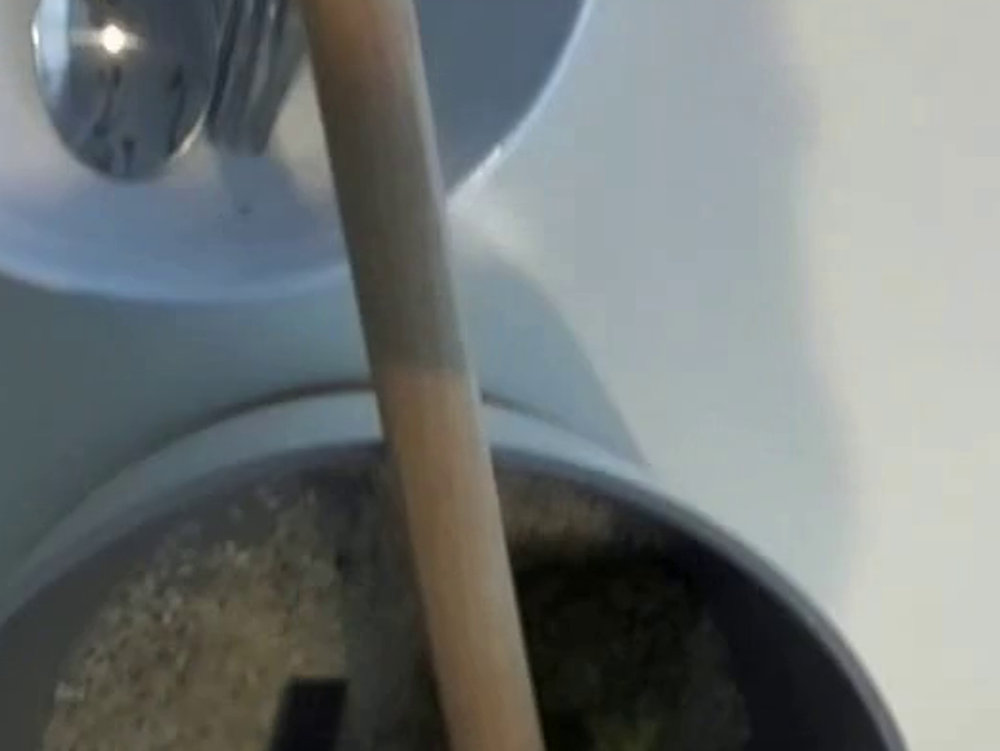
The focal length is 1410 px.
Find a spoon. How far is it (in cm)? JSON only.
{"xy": [123, 8], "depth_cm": 29.9}
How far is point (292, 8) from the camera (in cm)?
30.7
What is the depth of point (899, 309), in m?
0.358
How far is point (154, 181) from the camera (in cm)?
31.2
